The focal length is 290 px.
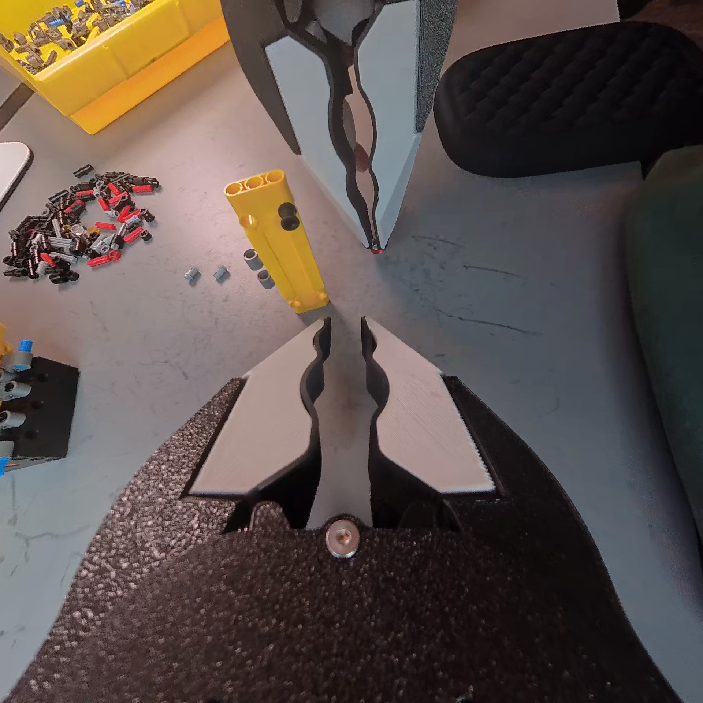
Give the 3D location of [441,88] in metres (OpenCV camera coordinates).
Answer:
(0.070, -0.204, 0.229)

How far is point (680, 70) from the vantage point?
19.8 cm

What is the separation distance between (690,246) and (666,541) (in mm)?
131

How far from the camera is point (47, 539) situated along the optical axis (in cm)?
15.7

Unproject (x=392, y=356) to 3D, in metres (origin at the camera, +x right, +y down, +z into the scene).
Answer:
(0.015, 0.002, 0.107)

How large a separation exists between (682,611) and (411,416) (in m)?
0.150

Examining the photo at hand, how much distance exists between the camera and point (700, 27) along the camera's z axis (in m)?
1.277

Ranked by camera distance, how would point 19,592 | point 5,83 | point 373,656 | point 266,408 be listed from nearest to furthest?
point 373,656, point 266,408, point 19,592, point 5,83

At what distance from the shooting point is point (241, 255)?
0.698 ft

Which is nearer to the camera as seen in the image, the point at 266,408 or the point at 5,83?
the point at 266,408

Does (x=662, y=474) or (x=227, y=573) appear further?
(x=662, y=474)

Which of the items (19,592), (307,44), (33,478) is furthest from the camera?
(33,478)

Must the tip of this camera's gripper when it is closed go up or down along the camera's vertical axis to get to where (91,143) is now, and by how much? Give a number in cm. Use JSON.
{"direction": "up", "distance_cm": 18.5}

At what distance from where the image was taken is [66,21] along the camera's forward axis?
14.02 inches

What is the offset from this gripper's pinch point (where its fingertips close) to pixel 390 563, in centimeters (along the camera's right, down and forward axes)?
(0.7, 5.0, -10.4)

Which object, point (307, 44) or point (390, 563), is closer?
point (390, 563)

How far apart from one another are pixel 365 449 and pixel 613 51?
0.327m

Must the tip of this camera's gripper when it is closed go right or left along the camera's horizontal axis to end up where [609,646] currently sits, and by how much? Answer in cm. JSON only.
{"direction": "right", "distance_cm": 3.8}

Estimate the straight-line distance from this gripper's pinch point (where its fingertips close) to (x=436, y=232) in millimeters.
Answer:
100

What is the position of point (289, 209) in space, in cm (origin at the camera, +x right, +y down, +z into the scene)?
(-2.4, -5.6, 11.6)

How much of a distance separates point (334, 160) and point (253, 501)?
15.7 centimetres

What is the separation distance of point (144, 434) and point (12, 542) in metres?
0.083

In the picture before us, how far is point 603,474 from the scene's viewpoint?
139 mm

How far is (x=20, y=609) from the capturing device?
0.481 feet

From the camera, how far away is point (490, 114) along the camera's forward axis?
205mm

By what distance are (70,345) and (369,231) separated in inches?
8.47

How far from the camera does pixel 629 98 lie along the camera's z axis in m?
0.194
